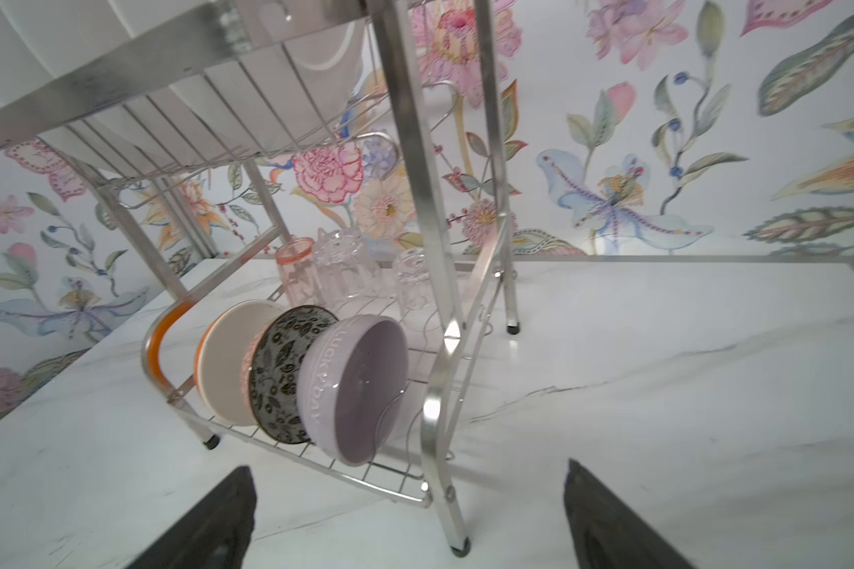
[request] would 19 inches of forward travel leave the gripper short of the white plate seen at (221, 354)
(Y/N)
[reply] N
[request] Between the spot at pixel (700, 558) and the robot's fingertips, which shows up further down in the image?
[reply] the spot at pixel (700, 558)
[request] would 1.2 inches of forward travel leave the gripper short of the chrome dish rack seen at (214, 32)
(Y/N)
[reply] Y
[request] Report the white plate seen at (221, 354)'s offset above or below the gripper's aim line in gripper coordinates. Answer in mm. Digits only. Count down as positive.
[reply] 103
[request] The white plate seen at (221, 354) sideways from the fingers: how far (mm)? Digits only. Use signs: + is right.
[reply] -165
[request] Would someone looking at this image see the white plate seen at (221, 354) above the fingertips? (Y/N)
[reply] Y
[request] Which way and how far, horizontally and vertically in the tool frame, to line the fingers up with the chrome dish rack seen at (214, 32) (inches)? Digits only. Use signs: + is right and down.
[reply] (-2.3, -4.2)
